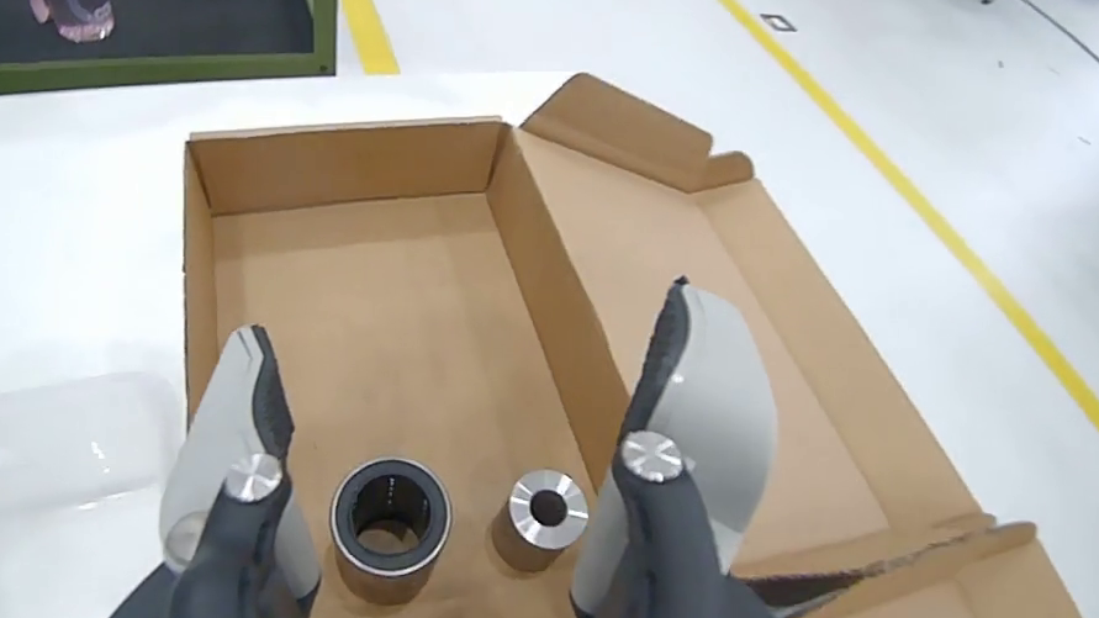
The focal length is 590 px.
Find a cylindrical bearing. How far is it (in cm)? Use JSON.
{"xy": [391, 508], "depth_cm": 28.8}
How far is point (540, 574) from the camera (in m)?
0.315
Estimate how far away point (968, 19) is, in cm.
254.6
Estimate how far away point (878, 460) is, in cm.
39.6
